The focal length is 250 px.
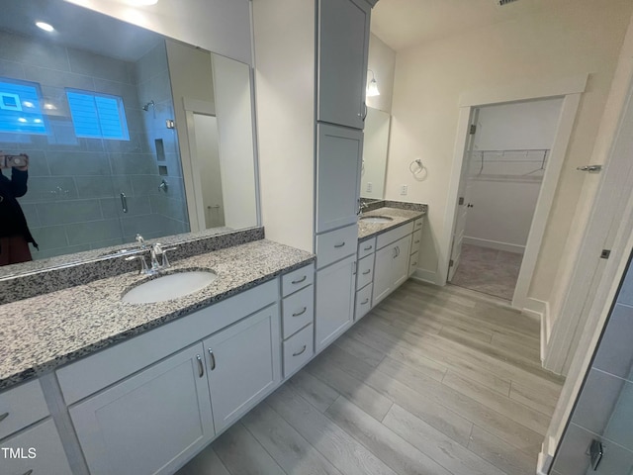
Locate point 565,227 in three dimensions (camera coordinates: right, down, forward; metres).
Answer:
(2.21, -0.09, 2.24)

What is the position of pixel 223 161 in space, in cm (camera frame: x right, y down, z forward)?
(-61, -49, 165)

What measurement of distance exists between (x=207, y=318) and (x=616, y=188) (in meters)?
2.24

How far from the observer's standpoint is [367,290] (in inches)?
87.0

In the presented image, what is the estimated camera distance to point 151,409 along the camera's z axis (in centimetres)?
95

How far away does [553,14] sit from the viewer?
6.64 ft

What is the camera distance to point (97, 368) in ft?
2.58

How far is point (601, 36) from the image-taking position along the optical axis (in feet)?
6.17

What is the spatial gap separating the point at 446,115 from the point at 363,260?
1859 mm

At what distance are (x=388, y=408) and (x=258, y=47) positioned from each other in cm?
231

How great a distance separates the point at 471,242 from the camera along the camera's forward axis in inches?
185

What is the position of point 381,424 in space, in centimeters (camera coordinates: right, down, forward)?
(36, 105, 142)

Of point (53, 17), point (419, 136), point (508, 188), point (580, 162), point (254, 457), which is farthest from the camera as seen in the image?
point (508, 188)

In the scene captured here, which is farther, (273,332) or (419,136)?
(419,136)

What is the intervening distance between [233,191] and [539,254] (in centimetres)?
280

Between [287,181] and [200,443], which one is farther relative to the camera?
[287,181]

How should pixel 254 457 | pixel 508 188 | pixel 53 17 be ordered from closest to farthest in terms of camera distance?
pixel 53 17
pixel 254 457
pixel 508 188

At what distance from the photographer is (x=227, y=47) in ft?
4.77

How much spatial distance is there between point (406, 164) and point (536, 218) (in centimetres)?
137

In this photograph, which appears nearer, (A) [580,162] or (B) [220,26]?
(B) [220,26]

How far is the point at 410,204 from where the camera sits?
121 inches

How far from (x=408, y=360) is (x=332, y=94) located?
188 centimetres

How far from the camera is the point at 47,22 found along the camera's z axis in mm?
986
